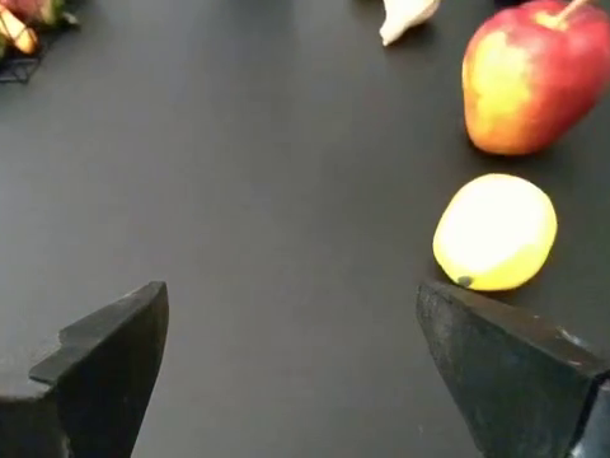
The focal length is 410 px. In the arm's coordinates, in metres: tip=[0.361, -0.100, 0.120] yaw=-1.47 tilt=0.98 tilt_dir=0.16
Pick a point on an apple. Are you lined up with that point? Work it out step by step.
Apple: pixel (543, 56)
Where the gripper would land if it went straight down: (297, 413)
Error right in the picture ≈ 0.141 m
Error up in the picture ≈ 0.154 m
Picture right, in the arm's axes = (cos(yaw), sin(yaw)) = (cos(-1.47), sin(-1.47)) = (0.101, -0.995)
Picture up, in the arm's axes = (-sin(yaw), cos(yaw)) = (0.995, 0.101)
Move = error right · picture right + error up · picture up = 0.141 · (0.101, -0.995) + 0.154 · (0.995, 0.101) = (0.167, -0.125) m
New position = tip + move = (0.361, -0.100) + (0.167, -0.125) = (0.528, -0.225) m
Length of the move = √(0.167² + (-0.125)²) = 0.209 m
Lined up (within 0.02 m)? 0.209 ≥ 0.02, so no
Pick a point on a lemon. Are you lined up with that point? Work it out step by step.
Lemon: pixel (497, 228)
Where the gripper would land if it went straight down: (297, 413)
Error right in the picture ≈ 0.104 m
Error up in the picture ≈ 0.072 m
Picture right, in the arm's axes = (cos(yaw), sin(yaw)) = (cos(-1.47), sin(-1.47)) = (0.101, -0.995)
Picture up, in the arm's axes = (-sin(yaw), cos(yaw)) = (0.995, 0.101)
Move = error right · picture right + error up · picture up = 0.104 · (0.101, -0.995) + 0.072 · (0.995, 0.101) = (0.082, -0.096) m
New position = tip + move = (0.361, -0.100) + (0.082, -0.096) = (0.443, -0.196) m
Length of the move = √(0.082² + (-0.096)²) = 0.126 m
Lined up (within 0.02 m)? 0.126 ≥ 0.02, so no
